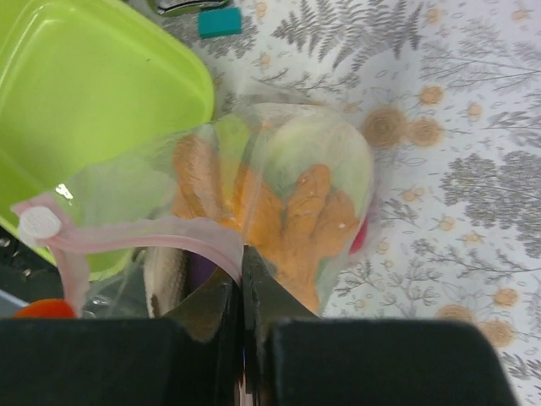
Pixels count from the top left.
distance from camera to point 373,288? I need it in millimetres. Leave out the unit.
410
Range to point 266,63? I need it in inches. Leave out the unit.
16.6
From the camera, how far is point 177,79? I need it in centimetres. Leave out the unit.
43.8
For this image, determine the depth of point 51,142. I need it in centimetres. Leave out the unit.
47.6
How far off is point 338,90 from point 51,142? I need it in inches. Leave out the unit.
15.0
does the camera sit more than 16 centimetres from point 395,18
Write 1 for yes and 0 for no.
1
